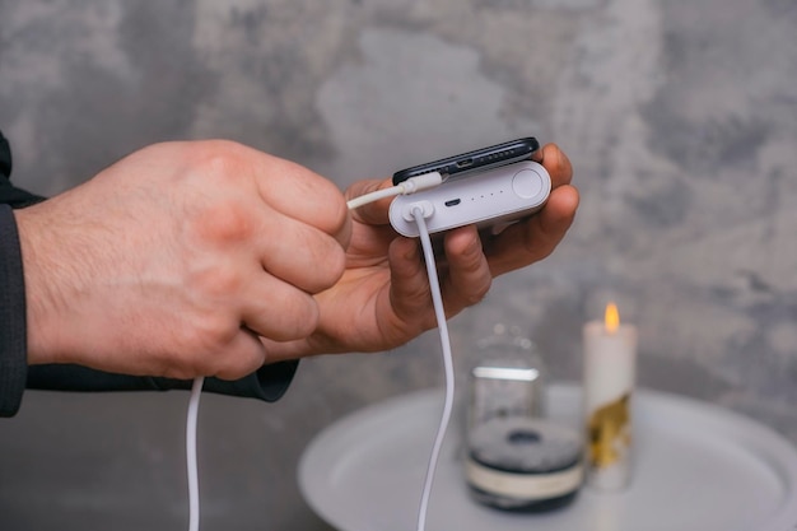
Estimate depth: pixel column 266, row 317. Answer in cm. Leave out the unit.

63.9

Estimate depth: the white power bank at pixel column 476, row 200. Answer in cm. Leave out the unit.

68.6

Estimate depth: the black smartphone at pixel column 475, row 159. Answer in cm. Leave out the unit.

66.0

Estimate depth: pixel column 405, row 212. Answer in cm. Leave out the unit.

68.6

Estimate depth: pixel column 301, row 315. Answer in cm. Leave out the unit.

64.6

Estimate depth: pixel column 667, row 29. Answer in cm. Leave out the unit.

102.4

